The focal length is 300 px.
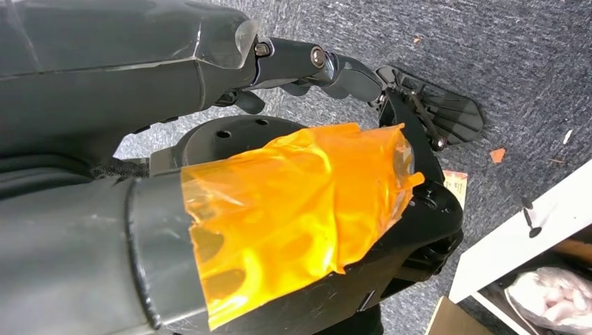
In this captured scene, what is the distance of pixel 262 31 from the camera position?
735 mm

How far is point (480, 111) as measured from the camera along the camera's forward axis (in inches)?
20.31

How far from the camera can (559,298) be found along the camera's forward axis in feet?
1.43

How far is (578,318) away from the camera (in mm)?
434

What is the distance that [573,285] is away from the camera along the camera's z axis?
1.424 ft
